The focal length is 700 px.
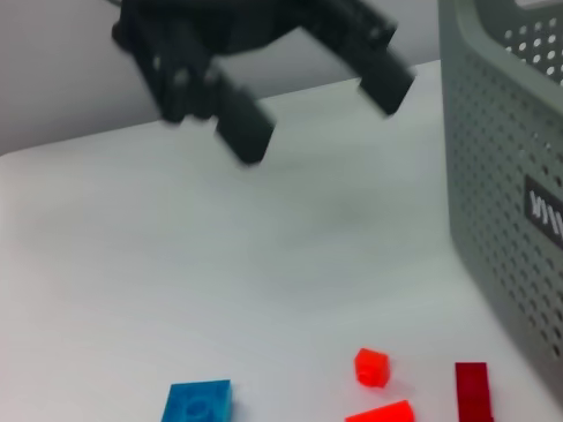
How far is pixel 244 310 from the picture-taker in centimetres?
42.4

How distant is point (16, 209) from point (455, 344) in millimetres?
374

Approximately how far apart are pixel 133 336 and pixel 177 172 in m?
0.196

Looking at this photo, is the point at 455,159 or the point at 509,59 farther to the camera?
the point at 455,159

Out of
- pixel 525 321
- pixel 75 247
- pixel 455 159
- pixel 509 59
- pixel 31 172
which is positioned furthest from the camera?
pixel 31 172

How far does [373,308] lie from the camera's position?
40.7 centimetres

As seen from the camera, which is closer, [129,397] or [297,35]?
[129,397]

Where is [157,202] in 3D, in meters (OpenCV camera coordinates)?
(-0.097, -0.007, 0.551)

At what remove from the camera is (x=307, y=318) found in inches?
16.09

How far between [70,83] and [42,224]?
0.187 metres

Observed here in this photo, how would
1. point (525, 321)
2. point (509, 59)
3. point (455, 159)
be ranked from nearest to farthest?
point (509, 59), point (525, 321), point (455, 159)

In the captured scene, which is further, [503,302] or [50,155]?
[50,155]

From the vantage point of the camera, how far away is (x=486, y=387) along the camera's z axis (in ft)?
1.082

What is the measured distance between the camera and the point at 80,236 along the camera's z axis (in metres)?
0.525

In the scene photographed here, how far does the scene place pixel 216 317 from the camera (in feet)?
1.387

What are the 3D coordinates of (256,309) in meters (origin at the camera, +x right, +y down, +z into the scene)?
(-0.015, 0.060, 0.423)

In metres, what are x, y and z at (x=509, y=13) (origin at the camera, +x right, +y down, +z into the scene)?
(0.134, -0.117, 0.410)

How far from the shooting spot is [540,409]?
32.9 centimetres

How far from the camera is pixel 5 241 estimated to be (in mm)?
537

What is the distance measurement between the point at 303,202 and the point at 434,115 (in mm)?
163

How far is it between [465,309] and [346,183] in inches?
6.53

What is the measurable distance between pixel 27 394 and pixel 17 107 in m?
0.373

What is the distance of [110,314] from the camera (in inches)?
17.42
